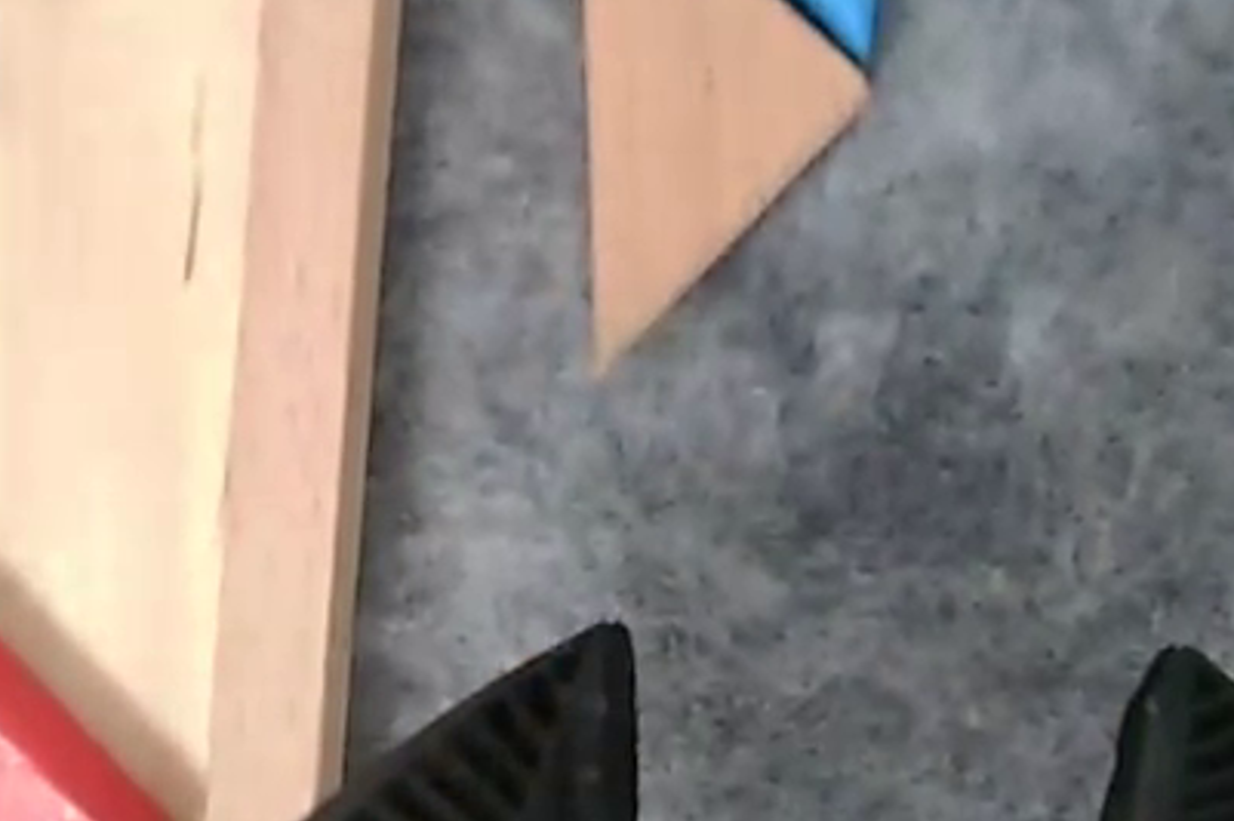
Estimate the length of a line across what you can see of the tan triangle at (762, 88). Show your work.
Physical size ≈ 2.5 cm
Endpoints: (586, 92), (869, 86)
Apparent size = √((869 − 586)² + (92 − 86)²) = 283 px
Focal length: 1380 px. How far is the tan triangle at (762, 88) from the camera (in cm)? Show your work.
Depth = focal length × physical size / apparent size = 1380 × 2.5 / 283 = 12.2 cm
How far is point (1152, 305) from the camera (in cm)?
13.1
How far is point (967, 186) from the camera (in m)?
0.130
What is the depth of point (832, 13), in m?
0.121
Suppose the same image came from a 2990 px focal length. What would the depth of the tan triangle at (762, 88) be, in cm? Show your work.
Depth = focal length × physical size / apparent size = 2990 × 2.5 / 283 = 26.4 cm
